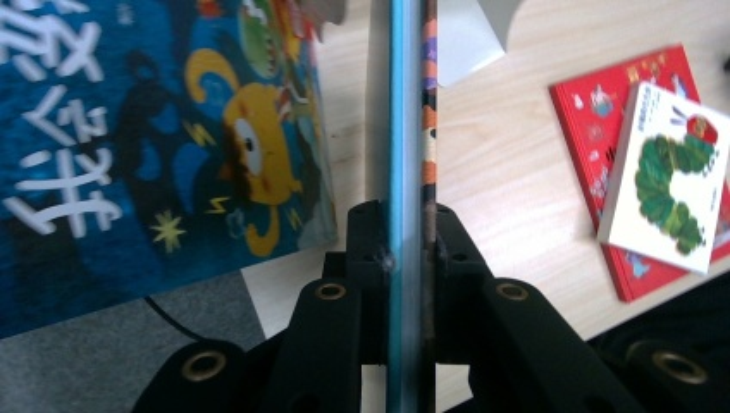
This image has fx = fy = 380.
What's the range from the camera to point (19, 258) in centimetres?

Approximately 10.7 cm

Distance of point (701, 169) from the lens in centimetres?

Approximately 40.2 cm

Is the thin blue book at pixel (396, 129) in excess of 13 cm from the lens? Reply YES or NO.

NO

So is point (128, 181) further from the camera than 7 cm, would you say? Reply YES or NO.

YES

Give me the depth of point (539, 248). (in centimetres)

Approximately 38.9 cm

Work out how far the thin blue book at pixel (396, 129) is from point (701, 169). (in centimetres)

Approximately 47.8 cm

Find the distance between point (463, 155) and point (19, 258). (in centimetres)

Approximately 34.0 cm

